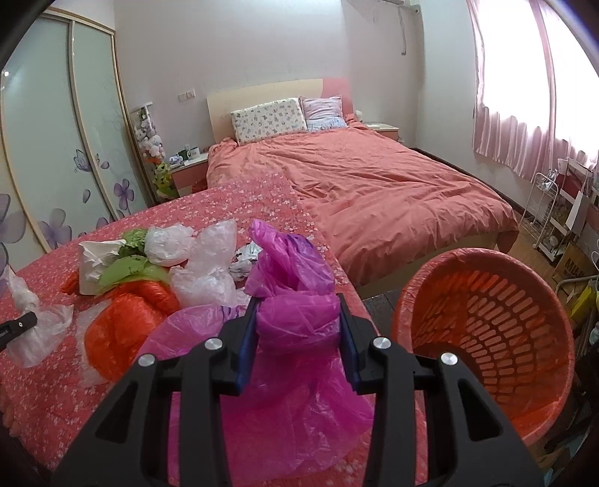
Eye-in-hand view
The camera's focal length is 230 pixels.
Q: Is the crumpled magenta plastic bag located at <292, 270> at a shallower depth than the salmon cover located at <374, 187>? (yes/no)
A: yes
Q: Can you measure the orange bag located at <124, 326> to the orange slatted basket located at <467, 258>? Tell me briefly.
A: Approximately 0.393m.
Q: camera to the orange bag located at <124, 326> distance pls
Tell me briefly.
A: 0.138m, roughly.
